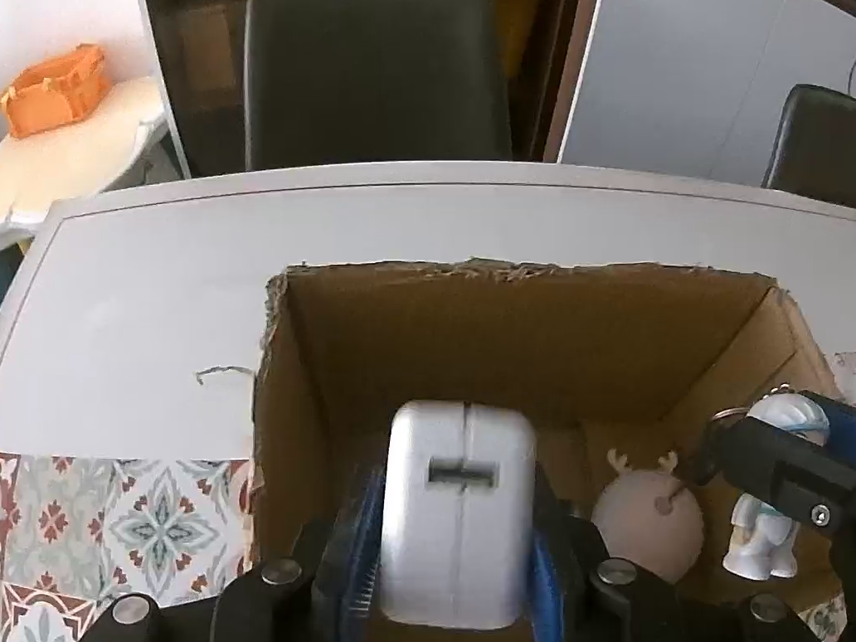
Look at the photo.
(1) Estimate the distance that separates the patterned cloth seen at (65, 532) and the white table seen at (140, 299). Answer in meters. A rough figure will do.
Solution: 0.20 m.
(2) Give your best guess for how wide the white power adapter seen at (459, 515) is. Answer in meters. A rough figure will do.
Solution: 0.03 m.
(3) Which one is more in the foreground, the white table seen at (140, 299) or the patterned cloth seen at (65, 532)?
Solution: The patterned cloth.
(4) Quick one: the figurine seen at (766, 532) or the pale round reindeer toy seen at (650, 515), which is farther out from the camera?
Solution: The pale round reindeer toy.
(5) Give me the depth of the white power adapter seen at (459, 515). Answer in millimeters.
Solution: 86 mm.
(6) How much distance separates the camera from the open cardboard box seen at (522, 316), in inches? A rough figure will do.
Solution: 8 in.
